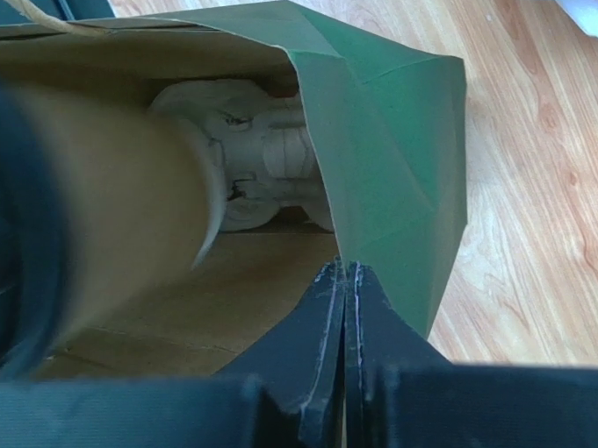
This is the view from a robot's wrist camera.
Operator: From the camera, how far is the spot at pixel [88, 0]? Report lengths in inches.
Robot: Depth: 17.7 inches.
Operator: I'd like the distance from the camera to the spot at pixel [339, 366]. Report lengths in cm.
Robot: 8.6 centimeters, roughly.
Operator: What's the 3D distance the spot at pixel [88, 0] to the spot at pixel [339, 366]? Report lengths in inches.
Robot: About 17.6 inches, straight-line.
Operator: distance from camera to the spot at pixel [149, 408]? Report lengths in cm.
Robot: The depth is 3.4 centimeters.
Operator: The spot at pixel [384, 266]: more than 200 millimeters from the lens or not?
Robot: no
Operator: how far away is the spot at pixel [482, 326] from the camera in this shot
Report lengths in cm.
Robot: Its depth is about 43.2 centimeters.
